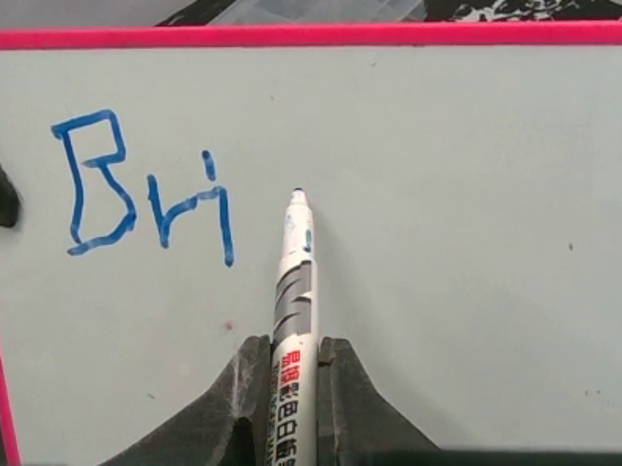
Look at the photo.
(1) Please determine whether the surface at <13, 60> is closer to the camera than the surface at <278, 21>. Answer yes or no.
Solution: Yes.
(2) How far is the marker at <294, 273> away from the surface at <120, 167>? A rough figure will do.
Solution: They're about 86 mm apart.
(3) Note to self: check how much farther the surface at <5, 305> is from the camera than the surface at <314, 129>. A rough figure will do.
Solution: 47 mm more distance.
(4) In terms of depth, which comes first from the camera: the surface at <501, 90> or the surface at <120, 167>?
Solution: Going with the surface at <501, 90>.
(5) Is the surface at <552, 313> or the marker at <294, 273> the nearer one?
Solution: The marker at <294, 273>, by the look of it.
